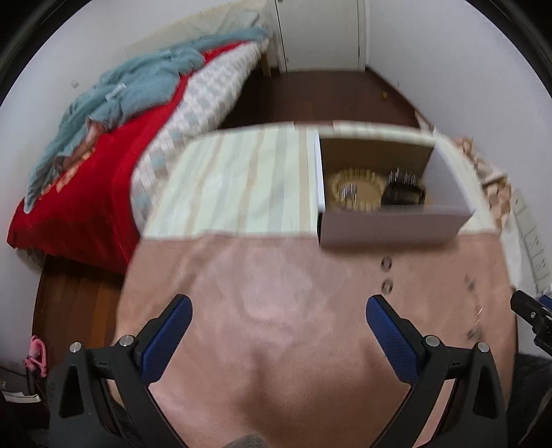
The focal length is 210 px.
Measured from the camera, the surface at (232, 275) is 231 mm away.
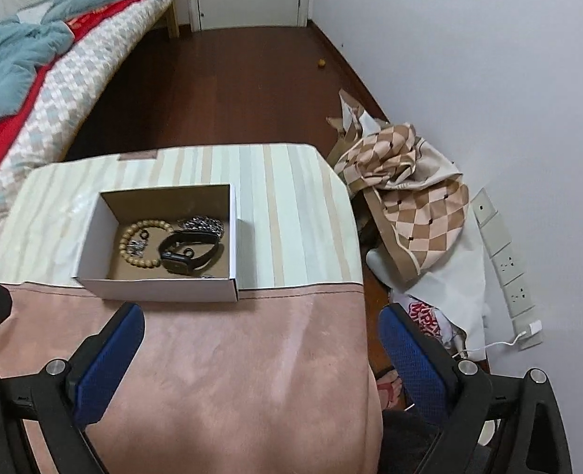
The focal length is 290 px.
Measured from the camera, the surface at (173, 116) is 1152 mm away.
